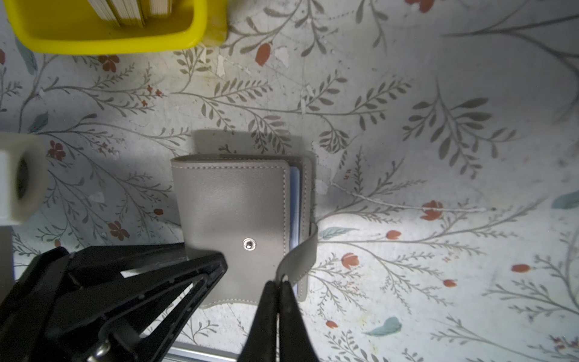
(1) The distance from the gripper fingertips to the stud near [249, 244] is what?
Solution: approx. 0.040 metres
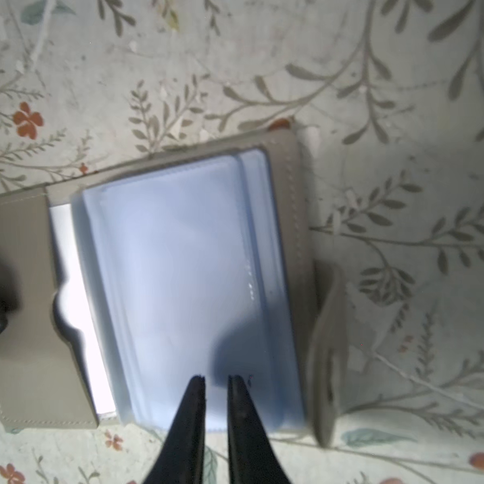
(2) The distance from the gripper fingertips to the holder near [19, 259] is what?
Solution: approx. 0.101 metres
